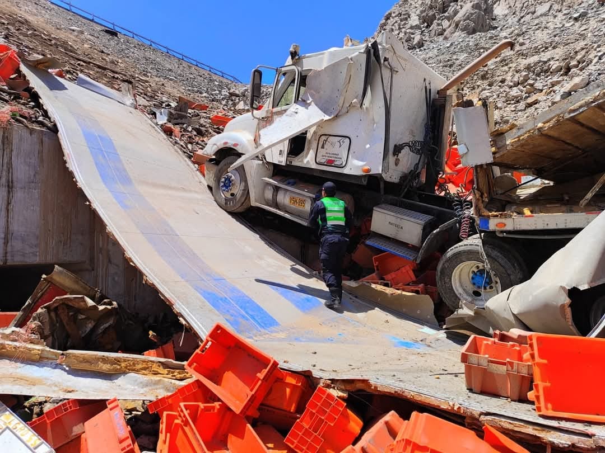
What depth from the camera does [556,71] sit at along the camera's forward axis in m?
15.6

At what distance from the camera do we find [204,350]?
279cm

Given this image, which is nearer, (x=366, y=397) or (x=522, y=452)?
(x=522, y=452)

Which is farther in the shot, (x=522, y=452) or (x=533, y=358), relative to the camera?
(x=533, y=358)

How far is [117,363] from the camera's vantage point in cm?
311

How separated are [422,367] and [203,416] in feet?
5.36

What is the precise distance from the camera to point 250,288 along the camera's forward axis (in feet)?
15.2

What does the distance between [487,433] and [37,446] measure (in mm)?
2467

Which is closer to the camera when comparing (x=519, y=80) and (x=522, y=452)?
(x=522, y=452)

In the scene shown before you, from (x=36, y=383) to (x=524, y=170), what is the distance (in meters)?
5.48

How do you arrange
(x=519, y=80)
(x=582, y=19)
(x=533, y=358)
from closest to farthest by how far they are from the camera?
(x=533, y=358)
(x=519, y=80)
(x=582, y=19)

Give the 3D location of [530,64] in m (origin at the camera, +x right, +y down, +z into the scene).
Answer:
(9.66, -6.90, 17.23)

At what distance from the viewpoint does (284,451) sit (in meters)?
2.40

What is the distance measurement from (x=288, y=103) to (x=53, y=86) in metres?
4.56

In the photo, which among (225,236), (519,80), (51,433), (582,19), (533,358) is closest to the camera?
(533,358)

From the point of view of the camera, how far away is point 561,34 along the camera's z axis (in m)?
19.5

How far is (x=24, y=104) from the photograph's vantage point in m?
6.61

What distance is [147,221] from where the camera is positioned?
16.7 feet

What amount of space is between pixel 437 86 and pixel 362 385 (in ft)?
16.9

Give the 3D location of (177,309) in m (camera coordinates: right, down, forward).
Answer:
(-1.10, 0.73, 3.56)

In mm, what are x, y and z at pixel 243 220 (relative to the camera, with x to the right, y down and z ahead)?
(-1011, -101, 6953)

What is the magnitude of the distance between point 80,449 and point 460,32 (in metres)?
33.6

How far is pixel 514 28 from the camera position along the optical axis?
25.2 m
